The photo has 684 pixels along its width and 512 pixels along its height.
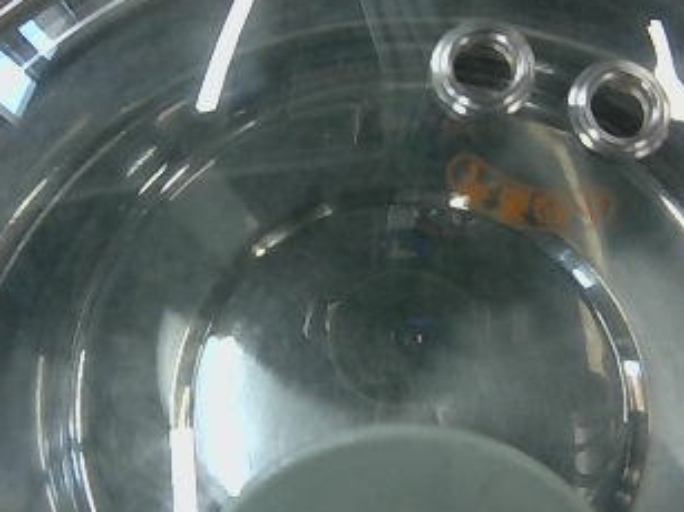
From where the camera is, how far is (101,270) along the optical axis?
25.2 cm

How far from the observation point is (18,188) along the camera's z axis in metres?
0.215

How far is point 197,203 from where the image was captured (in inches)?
10.24

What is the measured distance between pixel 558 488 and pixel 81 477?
0.444ft

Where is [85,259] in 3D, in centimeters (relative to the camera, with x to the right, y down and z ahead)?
(-6.1, 0.1, 24.6)

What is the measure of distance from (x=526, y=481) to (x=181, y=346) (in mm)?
134

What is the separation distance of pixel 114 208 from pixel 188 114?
0.030 meters

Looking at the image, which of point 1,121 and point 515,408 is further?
point 515,408

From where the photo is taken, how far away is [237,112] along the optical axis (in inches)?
9.45

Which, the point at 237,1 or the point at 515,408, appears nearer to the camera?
the point at 237,1

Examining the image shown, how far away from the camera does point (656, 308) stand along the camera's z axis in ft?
0.884

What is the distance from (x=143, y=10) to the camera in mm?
199

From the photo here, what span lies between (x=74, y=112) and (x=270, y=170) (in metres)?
0.064

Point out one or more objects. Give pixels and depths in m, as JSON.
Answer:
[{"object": "lid", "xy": [47, 330], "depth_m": 0.245}]

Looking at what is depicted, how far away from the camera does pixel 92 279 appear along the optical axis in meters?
0.250

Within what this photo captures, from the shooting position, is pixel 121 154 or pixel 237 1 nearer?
pixel 237 1

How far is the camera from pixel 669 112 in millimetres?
221

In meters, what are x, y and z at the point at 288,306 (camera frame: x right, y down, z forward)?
(-0.015, 0.014, 0.285)
